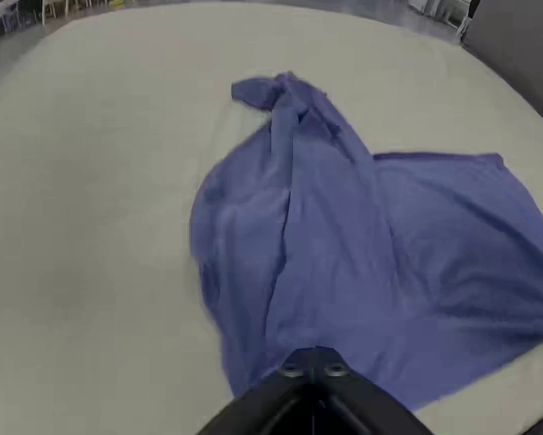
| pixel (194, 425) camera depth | 20 cm. |
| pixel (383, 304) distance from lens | 27 cm. |
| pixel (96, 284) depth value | 26 cm. |
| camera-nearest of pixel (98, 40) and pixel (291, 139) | Pixel (291, 139). |
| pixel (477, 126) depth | 52 cm. |
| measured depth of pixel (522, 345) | 23 cm. |
